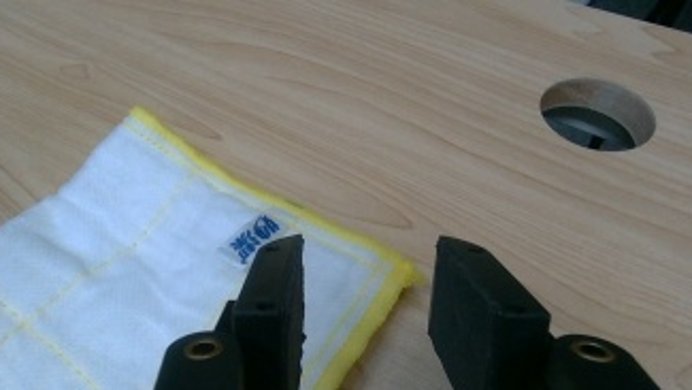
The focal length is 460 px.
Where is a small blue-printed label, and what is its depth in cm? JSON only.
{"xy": [262, 229], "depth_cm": 17.9}
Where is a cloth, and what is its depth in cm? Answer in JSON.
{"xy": [39, 327], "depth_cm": 16.4}
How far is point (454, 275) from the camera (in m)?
0.093
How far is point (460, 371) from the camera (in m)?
0.089
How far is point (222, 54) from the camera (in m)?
0.250
